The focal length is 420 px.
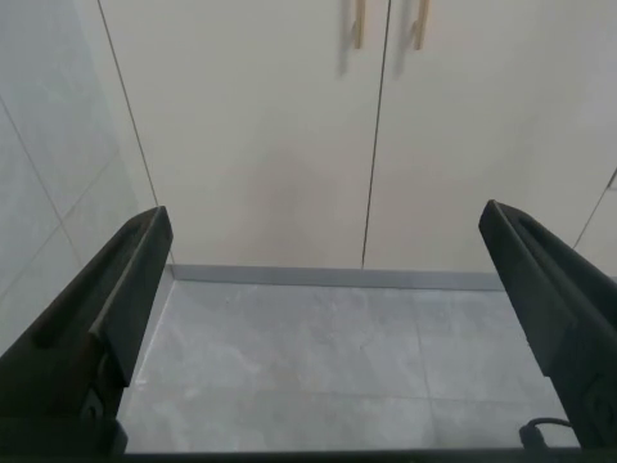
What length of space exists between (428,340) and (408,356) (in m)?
0.065

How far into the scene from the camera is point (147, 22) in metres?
0.575

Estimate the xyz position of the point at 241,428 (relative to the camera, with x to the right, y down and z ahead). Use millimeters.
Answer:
(-120, 348, 722)

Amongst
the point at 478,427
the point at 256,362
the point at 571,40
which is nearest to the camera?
the point at 571,40

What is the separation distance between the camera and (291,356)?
832 mm

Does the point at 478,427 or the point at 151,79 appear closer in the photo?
the point at 151,79

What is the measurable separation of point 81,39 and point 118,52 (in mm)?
50

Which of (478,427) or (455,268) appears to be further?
(455,268)

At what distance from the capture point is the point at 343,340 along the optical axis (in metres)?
0.867

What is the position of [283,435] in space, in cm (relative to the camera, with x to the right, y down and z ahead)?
(-4.5, 35.5, 71.7)

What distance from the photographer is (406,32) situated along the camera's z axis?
0.577m

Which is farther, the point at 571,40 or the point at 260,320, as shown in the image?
the point at 260,320

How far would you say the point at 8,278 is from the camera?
46.5cm

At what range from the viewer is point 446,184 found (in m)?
0.734

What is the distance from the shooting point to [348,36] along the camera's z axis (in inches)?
22.92

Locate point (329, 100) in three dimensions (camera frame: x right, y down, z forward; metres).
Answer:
(0.031, -0.199, 0.641)

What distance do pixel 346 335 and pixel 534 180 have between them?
0.459m

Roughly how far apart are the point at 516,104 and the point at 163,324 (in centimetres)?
77.6

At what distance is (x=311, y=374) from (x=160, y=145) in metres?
0.505

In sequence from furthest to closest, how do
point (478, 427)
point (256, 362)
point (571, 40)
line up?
point (256, 362) → point (478, 427) → point (571, 40)

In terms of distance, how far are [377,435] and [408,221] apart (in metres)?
0.383

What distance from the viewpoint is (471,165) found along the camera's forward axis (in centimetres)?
70.7

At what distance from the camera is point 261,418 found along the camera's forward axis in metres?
0.736
